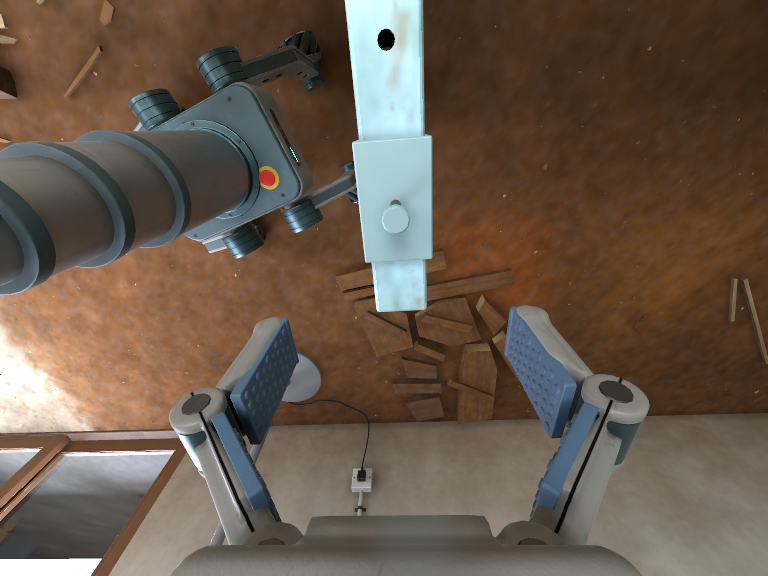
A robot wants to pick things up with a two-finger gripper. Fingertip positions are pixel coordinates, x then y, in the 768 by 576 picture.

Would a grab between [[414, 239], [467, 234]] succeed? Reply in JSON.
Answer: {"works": false, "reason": "misses"}

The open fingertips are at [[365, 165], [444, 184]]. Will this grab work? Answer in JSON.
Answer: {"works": false, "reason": "slips"}

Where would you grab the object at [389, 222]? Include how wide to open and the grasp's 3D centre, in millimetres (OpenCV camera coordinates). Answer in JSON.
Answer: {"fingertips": [[368, 210], [423, 208]], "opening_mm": 39, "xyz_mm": [8, -56, 218]}

